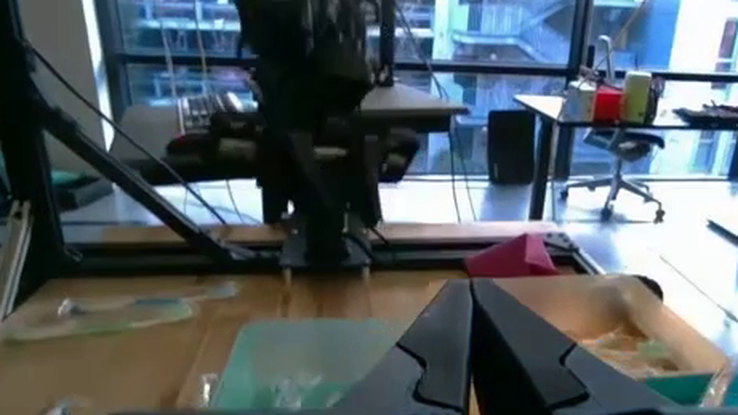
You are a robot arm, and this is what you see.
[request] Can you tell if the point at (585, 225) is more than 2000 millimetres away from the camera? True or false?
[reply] True.
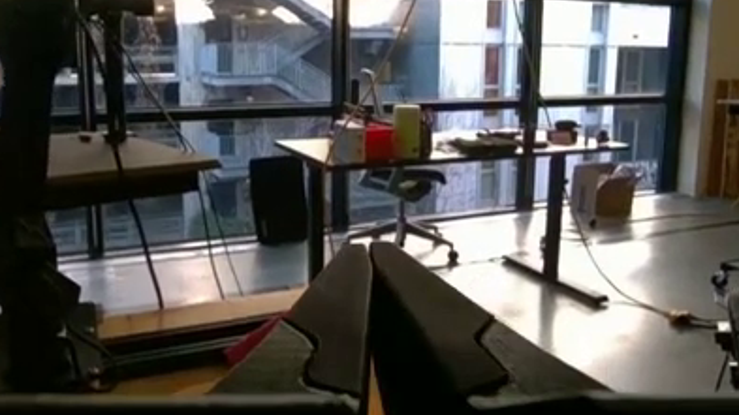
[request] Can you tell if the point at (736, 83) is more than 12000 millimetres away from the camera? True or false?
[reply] False.
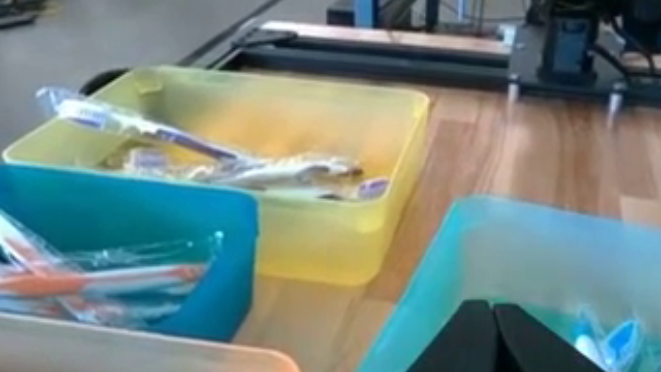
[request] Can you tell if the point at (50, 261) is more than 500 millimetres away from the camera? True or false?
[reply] False.
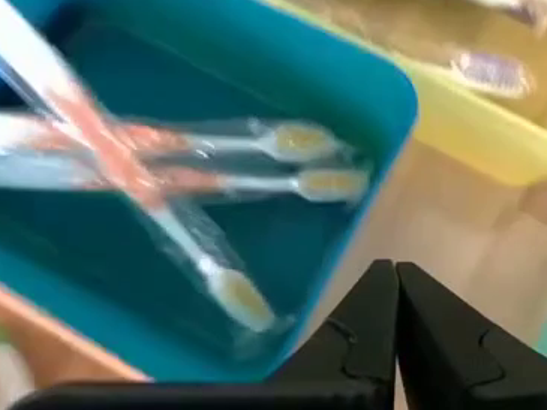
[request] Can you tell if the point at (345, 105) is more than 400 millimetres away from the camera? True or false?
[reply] False.
